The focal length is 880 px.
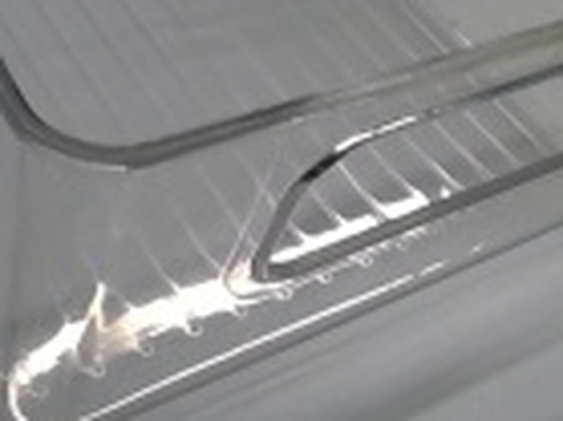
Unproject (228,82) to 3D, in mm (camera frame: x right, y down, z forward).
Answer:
(-13, -30, 212)

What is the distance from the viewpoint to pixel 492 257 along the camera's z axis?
0.202 meters

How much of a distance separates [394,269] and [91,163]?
114 millimetres

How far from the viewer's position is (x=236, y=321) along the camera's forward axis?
17.1 cm

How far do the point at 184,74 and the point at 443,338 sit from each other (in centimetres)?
8.4

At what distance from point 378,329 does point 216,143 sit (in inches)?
3.65

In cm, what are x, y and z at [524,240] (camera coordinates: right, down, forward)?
(5.3, 0.7, 20.8)

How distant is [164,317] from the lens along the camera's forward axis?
0.546 feet

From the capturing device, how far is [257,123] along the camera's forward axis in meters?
0.099

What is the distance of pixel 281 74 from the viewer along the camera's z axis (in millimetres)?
219

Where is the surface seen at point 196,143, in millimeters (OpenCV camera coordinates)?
(-9, -7, 92)

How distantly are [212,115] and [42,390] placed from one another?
0.264ft

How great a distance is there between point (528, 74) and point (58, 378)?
3.55 inches

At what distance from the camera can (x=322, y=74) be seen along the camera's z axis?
8.80 inches

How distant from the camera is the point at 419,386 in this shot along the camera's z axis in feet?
0.572

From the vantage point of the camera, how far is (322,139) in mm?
109

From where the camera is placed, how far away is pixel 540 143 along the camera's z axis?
0.231 metres
